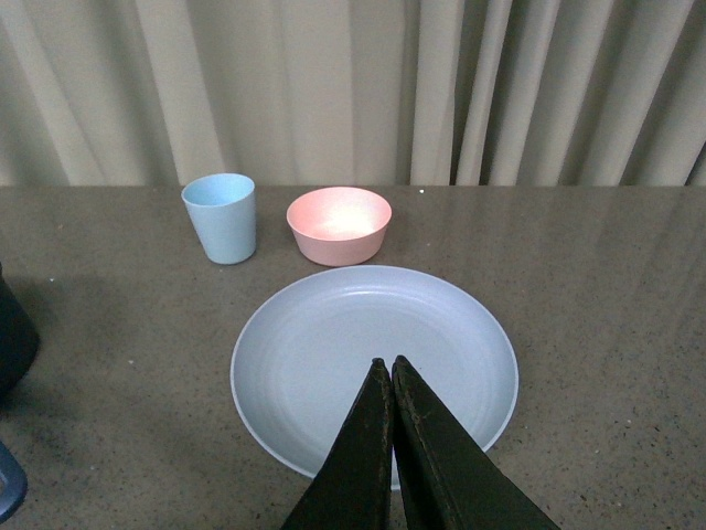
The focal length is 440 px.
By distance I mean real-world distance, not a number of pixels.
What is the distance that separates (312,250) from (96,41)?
39.0 centimetres

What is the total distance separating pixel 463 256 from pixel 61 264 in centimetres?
46.0

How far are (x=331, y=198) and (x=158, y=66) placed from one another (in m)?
0.27

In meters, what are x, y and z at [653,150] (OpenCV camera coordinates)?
(0.432, -0.172, 0.626)

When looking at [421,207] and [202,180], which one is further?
[421,207]

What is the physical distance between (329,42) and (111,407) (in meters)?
0.45

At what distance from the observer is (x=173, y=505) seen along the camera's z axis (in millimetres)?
281

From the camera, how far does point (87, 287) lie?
0.46m

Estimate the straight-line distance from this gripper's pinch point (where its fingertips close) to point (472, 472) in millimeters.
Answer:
37

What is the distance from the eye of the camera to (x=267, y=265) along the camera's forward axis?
48.9 centimetres

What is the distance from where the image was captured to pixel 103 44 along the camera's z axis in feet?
1.80

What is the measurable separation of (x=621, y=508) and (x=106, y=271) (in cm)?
51.5

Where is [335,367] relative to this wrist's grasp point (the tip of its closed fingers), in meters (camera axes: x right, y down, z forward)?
(-0.022, 0.057, 0.262)

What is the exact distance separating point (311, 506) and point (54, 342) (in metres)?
0.43

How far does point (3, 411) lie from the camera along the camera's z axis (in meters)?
0.34

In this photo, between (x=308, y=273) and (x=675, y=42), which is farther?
(x=675, y=42)

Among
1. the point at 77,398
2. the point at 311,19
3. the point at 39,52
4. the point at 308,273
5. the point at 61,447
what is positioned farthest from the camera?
the point at 39,52

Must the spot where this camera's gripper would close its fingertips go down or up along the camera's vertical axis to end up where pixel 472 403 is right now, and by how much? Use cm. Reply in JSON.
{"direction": "down", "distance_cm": 7.8}

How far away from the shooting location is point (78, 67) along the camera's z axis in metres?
0.56

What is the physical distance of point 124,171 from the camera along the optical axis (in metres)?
0.65

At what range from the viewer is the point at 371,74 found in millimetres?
561

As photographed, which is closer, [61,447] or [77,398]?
[61,447]

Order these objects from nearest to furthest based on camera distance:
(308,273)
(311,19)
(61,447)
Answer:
1. (61,447)
2. (308,273)
3. (311,19)

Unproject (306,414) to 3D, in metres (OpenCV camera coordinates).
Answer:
(-0.035, 0.107, 0.327)

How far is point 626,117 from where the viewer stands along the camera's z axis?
0.58 metres

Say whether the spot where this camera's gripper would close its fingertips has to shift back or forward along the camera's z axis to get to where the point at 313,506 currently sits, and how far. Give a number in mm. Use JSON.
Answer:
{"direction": "back", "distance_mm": 41}

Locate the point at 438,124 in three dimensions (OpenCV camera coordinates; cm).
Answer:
(11.3, -19.4, 58.3)
